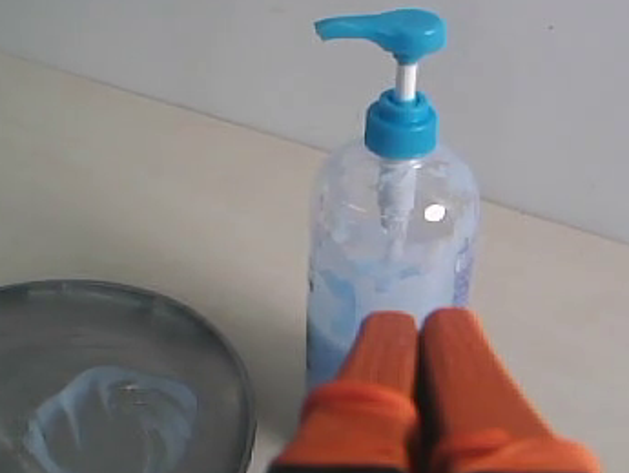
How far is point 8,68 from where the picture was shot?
958mm

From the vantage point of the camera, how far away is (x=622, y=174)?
0.678 meters

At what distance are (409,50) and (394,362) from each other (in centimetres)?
31.6

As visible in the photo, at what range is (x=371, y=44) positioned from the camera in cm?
73.8

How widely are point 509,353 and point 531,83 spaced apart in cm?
21.1

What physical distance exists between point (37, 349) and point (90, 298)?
48mm

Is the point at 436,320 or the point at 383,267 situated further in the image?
the point at 383,267

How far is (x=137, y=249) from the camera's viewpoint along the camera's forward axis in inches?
27.81

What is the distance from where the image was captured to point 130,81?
920mm

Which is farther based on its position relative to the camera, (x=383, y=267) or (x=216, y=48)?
(x=216, y=48)

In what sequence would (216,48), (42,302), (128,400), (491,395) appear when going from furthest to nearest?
1. (216,48)
2. (42,302)
3. (128,400)
4. (491,395)

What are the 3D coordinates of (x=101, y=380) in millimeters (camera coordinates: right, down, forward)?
(-131, 87, 592)

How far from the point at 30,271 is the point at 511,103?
38.2 cm

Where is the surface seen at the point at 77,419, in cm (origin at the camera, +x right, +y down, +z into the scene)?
(-13.8, 10.6, 56.9)

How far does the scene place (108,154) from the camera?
2.695ft

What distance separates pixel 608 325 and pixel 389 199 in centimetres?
27.4

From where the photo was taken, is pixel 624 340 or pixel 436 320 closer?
pixel 436 320

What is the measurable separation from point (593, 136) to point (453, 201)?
28.1 cm

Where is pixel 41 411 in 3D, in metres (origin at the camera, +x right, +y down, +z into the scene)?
(-0.161, 0.102, 0.574)

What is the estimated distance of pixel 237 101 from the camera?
856mm

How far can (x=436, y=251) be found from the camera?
0.439 meters

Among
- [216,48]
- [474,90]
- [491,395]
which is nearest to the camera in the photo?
[491,395]

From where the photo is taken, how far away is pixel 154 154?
2.697 ft
